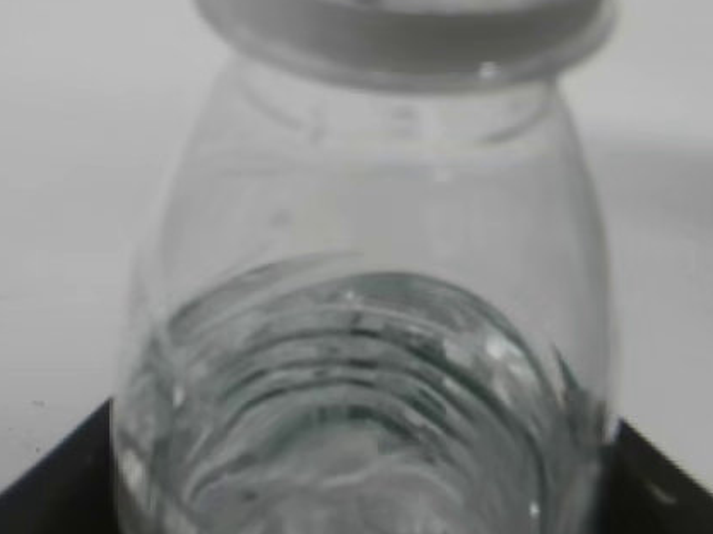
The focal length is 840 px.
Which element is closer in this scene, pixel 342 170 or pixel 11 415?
pixel 11 415

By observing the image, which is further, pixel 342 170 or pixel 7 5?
pixel 7 5

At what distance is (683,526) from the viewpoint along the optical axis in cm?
8.5

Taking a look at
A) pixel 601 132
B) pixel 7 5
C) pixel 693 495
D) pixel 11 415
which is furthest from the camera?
pixel 7 5

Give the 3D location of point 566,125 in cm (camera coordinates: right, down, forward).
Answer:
(8.3, -5.6, 33.3)

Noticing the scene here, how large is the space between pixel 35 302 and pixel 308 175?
0.10 meters

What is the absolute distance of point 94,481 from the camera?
0.09m

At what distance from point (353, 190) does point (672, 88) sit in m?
0.16

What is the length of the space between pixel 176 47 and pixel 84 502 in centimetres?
31.5

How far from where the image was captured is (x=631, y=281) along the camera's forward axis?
0.848ft

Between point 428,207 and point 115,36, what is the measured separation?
187 mm

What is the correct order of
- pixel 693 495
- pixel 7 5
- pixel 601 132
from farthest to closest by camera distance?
pixel 7 5
pixel 601 132
pixel 693 495

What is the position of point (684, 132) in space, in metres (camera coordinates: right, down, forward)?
(0.127, -0.052, 0.329)

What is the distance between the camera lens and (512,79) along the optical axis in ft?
1.19

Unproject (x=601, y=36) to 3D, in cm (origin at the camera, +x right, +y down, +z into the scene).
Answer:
(11.6, -11.0, 40.1)

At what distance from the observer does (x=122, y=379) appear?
0.22m

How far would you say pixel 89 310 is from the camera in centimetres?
24.0

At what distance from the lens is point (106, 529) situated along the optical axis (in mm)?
98

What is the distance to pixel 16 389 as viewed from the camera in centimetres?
21.6

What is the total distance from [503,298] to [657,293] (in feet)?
0.15

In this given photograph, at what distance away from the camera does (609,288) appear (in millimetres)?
256

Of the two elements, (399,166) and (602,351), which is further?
(399,166)

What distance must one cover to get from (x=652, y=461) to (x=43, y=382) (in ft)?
0.55
